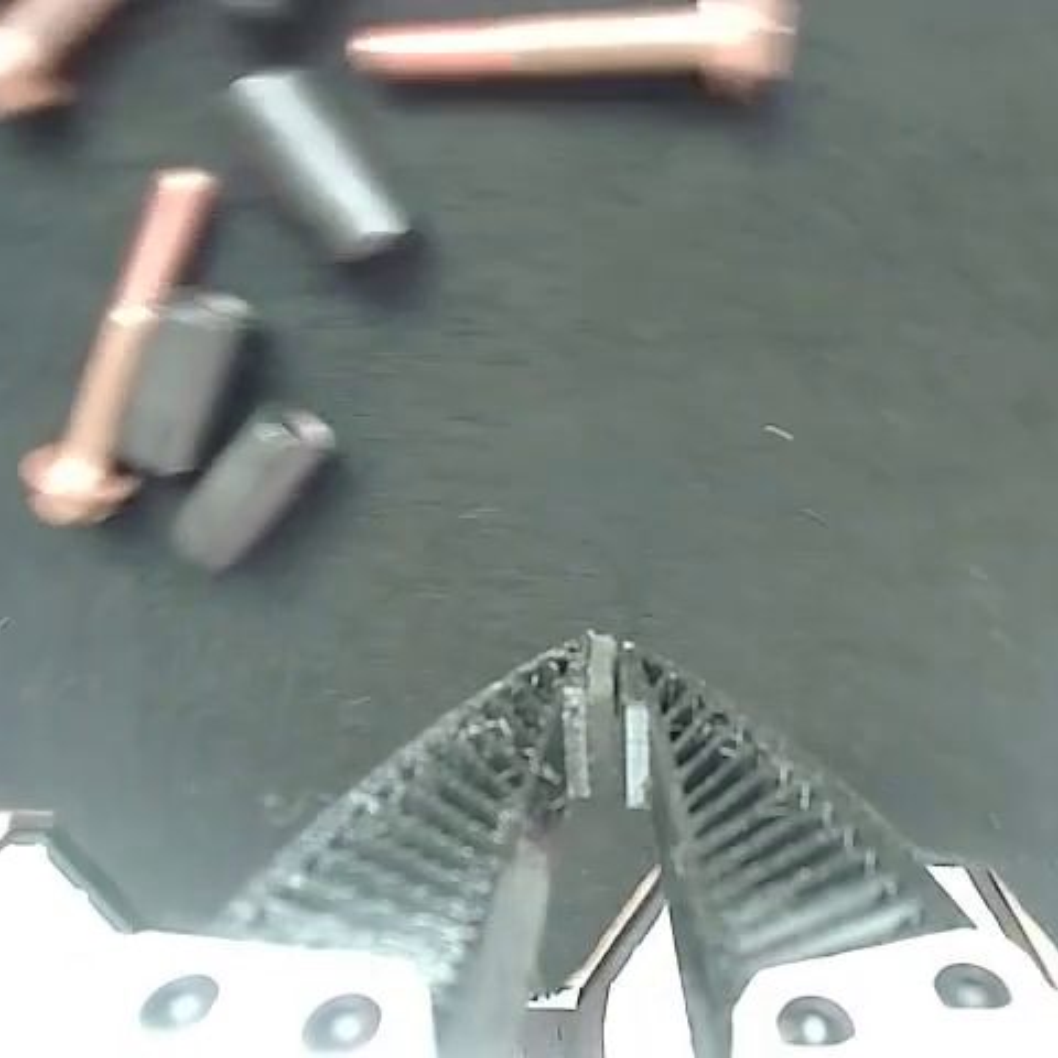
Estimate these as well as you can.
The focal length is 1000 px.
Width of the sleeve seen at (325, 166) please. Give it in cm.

Approx. 1.9 cm

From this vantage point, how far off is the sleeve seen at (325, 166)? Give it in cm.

Approx. 18.8 cm

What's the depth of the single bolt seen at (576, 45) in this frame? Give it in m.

Approx. 0.183 m

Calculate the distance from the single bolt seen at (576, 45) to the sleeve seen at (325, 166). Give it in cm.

Approx. 5.2 cm

